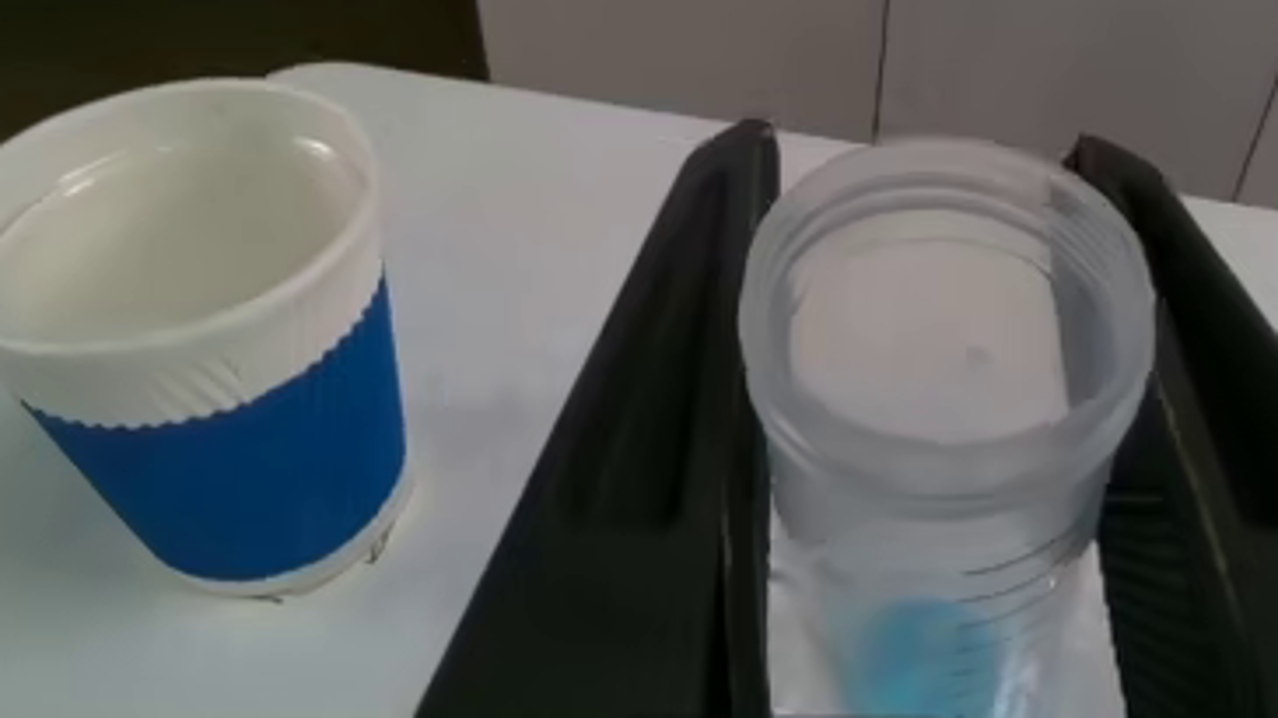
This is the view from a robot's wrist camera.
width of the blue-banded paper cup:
4.1 inches
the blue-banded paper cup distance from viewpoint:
8.1 inches
